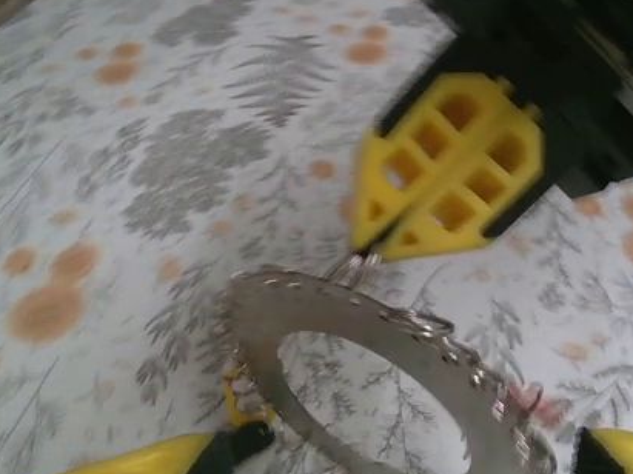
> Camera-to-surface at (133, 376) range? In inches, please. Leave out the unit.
14.3
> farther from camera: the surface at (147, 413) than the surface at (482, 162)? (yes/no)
Yes.
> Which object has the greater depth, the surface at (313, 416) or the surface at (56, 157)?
surface at (56, 157)
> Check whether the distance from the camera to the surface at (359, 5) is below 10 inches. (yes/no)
No.
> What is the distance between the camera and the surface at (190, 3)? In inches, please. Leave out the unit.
27.1
